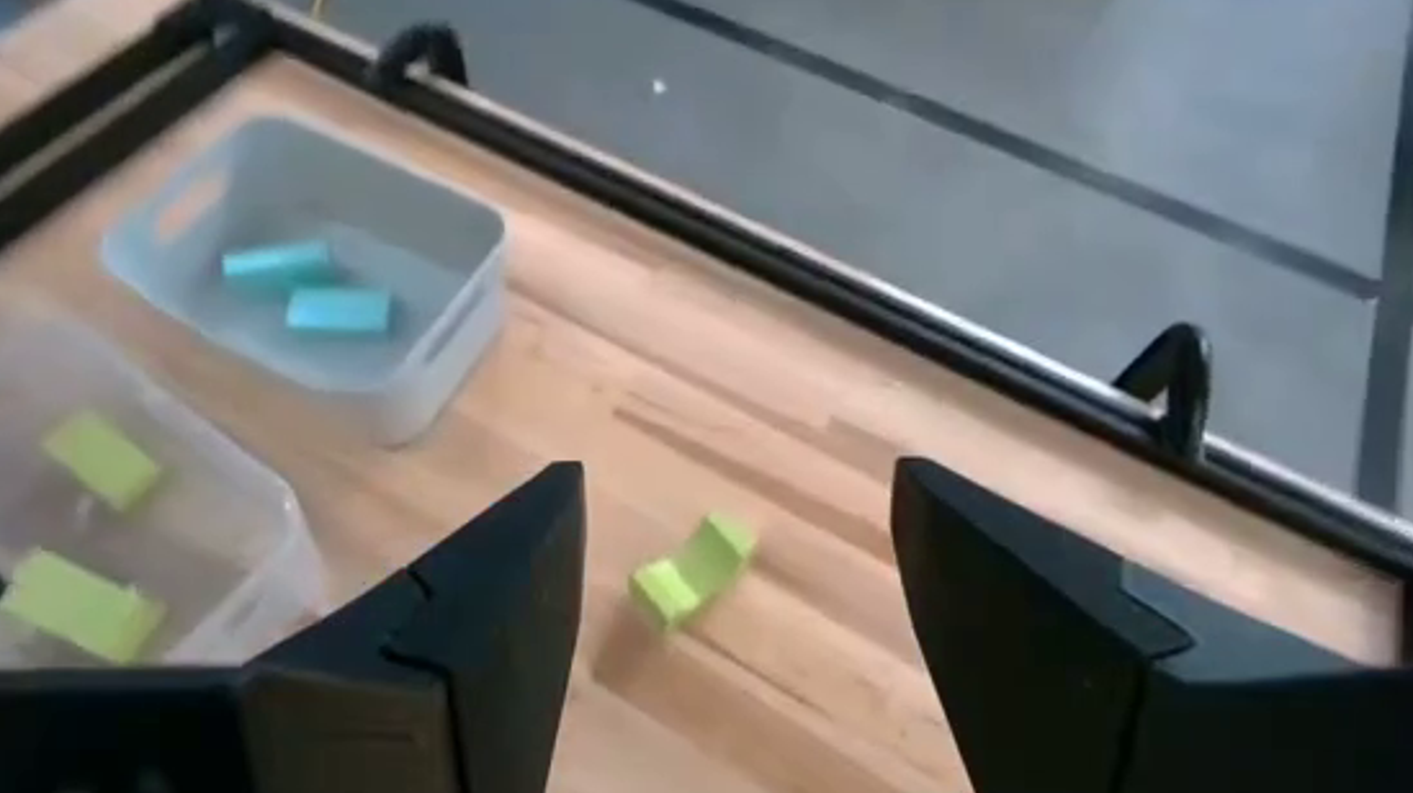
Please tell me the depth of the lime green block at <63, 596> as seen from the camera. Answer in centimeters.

39.3 centimeters.

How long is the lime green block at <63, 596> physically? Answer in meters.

0.068 meters.

